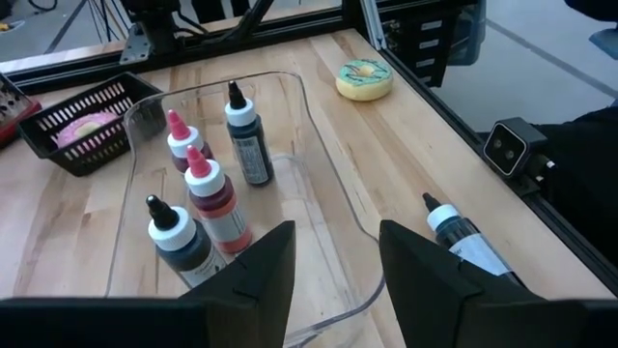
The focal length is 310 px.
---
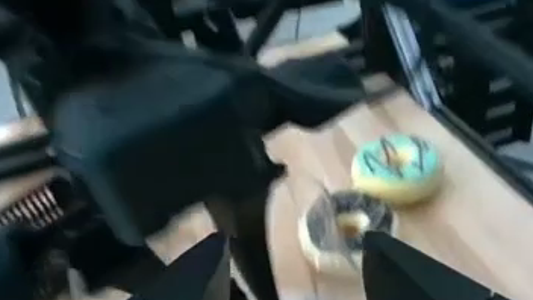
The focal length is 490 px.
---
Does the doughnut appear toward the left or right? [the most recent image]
right
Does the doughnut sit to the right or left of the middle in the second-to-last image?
left
